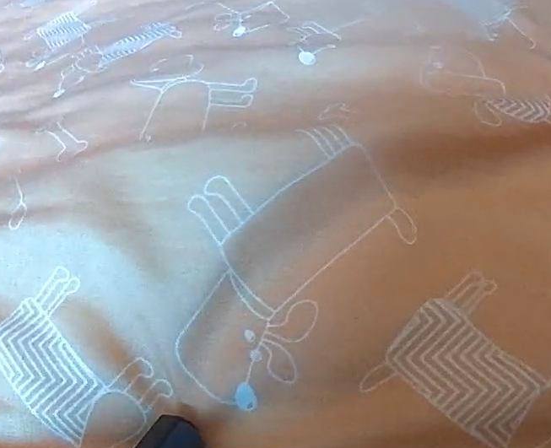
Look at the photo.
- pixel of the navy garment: not found
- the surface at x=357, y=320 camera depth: 4.6 inches
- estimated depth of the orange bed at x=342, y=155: 6.0 inches
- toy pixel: no toy visible
